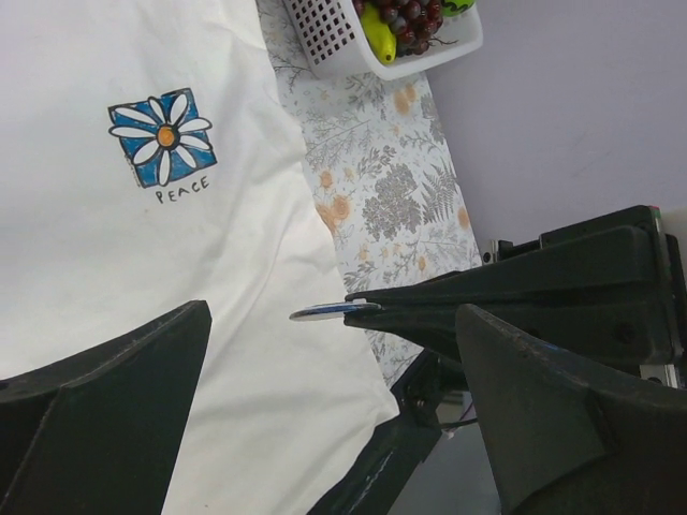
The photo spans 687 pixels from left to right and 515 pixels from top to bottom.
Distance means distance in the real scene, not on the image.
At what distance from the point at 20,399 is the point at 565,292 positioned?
0.18 m

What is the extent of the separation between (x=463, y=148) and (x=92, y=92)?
62.2 cm

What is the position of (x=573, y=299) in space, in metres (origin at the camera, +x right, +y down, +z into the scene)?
(0.096, 0.015, 0.167)

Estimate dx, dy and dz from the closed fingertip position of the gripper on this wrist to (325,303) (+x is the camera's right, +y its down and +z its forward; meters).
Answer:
(-0.009, 0.030, 0.334)

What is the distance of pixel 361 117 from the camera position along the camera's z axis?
571 mm

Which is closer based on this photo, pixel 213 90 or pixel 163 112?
pixel 163 112

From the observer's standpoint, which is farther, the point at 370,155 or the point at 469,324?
the point at 370,155

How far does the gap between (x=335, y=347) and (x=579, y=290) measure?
13.29 inches

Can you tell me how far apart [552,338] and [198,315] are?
13.6 centimetres

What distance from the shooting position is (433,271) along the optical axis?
66.2 cm

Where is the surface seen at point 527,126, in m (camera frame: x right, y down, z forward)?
(0.321, -0.226, 0.696)

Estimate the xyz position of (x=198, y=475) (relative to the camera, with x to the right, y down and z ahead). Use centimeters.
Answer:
(-11.3, 17.7, 34.5)

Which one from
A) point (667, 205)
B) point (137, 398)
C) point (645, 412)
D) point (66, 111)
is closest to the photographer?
point (645, 412)

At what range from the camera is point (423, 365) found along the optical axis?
0.60 meters

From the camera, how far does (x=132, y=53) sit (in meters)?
0.34

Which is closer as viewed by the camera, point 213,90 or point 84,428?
point 84,428

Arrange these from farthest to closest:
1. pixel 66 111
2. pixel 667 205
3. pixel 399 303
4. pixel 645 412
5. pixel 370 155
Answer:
pixel 667 205 > pixel 370 155 > pixel 66 111 > pixel 399 303 > pixel 645 412

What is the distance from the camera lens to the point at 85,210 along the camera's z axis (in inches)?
12.09

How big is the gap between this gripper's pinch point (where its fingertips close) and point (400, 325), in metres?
0.06

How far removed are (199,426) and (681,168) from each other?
71.8cm

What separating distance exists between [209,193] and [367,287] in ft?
0.80

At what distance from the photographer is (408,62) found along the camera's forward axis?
47.4 centimetres

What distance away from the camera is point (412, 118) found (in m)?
0.67

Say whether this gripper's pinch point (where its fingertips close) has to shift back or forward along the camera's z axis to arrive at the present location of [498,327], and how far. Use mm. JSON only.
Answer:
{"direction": "back", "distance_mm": 34}

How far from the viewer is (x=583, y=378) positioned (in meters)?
0.08

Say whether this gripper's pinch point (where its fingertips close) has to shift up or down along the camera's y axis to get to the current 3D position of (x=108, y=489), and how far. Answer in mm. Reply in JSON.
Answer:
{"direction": "down", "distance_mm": 29}

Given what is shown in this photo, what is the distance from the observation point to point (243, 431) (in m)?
0.38
